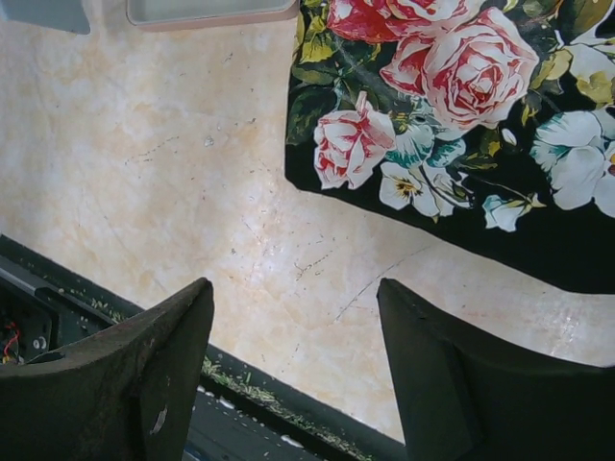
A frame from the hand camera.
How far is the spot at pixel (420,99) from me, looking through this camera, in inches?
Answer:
8.2
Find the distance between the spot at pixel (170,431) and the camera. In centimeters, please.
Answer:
9.8
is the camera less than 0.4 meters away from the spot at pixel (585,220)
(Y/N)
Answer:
Y.
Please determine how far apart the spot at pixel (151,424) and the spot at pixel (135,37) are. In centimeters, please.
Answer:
34.1
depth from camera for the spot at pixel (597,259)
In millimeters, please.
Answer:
181
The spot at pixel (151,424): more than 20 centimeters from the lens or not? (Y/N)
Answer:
N.
